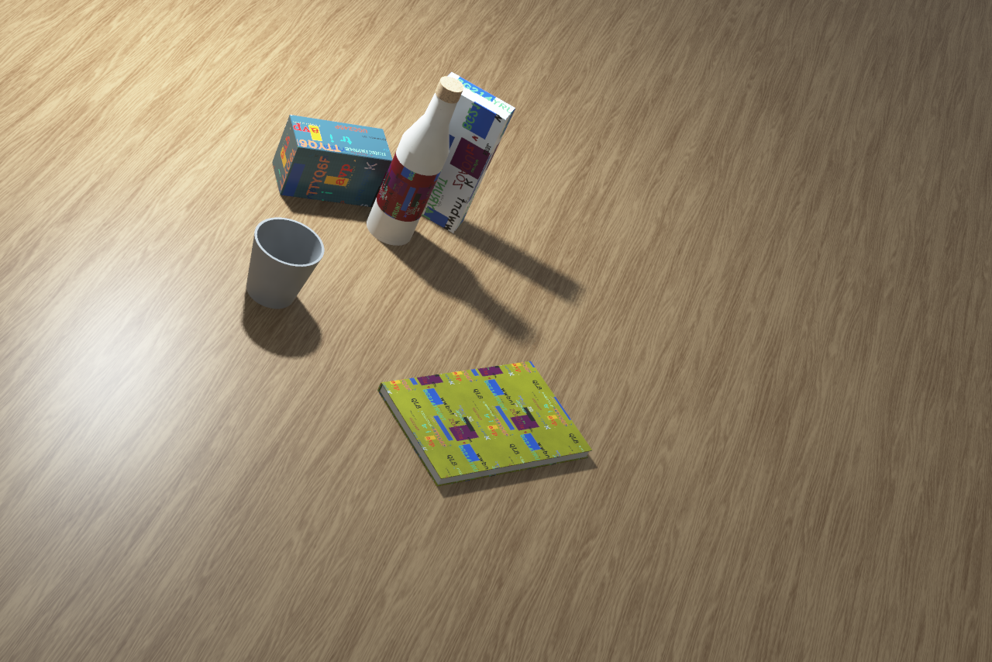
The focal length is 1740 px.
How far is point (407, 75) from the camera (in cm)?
247.3
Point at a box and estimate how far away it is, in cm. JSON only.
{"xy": [331, 161], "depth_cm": 214.6}
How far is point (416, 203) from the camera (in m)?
2.14
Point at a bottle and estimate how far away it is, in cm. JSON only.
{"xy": [415, 169], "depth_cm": 210.0}
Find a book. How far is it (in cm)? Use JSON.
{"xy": [483, 422], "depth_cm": 197.7}
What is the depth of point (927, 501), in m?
2.20
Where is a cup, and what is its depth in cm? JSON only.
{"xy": [281, 261], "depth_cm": 194.7}
